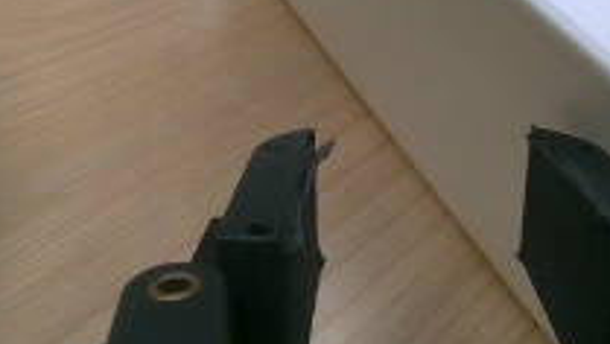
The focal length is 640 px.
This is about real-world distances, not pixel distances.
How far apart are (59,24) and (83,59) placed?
0.019 m

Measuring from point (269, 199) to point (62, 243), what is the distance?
0.359 ft

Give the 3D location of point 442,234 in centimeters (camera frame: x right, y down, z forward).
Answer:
(3.8, 1.7, 17.2)

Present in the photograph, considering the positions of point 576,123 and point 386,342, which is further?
point 386,342

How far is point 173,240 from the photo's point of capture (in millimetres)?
173

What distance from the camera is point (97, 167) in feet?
0.607

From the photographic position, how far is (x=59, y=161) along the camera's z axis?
0.610ft

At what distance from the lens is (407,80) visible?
0.527 ft

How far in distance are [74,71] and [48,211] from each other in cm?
4.9

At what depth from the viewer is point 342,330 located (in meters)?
0.159

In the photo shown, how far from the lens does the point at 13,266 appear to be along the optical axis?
0.170 m

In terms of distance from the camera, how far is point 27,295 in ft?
0.542

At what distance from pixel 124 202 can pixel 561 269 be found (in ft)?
0.416

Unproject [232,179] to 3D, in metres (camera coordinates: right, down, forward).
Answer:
(-0.020, 0.002, 0.182)

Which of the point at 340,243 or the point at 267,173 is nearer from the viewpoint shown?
the point at 267,173

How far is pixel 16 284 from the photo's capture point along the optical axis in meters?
0.167

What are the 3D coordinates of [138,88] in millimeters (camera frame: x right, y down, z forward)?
(-51, -26, 200)

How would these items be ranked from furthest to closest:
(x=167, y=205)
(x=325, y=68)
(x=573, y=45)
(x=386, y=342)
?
1. (x=325, y=68)
2. (x=167, y=205)
3. (x=386, y=342)
4. (x=573, y=45)

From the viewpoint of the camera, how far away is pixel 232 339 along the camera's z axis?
71mm

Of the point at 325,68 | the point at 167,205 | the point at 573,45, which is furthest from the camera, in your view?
the point at 325,68

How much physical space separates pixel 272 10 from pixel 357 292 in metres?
0.105

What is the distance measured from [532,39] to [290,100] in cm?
11.1
